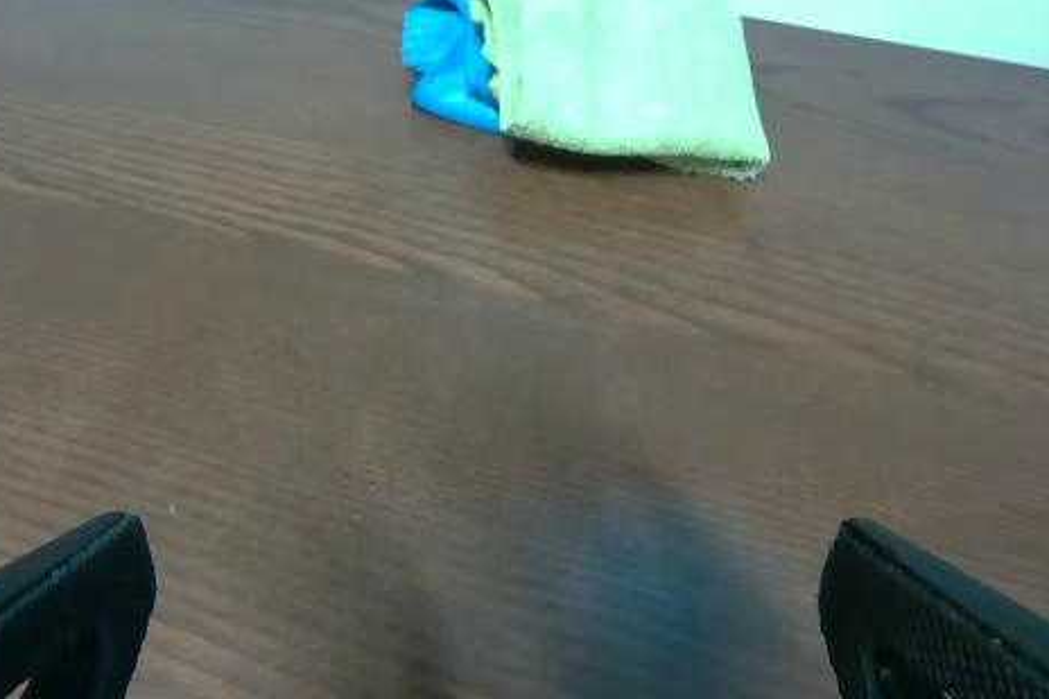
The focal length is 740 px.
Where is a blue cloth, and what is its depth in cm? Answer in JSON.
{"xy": [441, 46], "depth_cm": 43.5}
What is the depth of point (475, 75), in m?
0.41
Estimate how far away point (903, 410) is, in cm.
29.7
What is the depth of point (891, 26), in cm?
57.9
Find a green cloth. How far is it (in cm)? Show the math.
Position in the image: (613, 46)
Opposite edges: (486, 40), (751, 85)
Span in the image = √((751 - 486)² + (85 - 40)²) = 269 px
Physical span ≈ 14.5 cm
Depth = focal length · physical span / span in the image = 740 · 14.5 / 269 = 39.9 cm
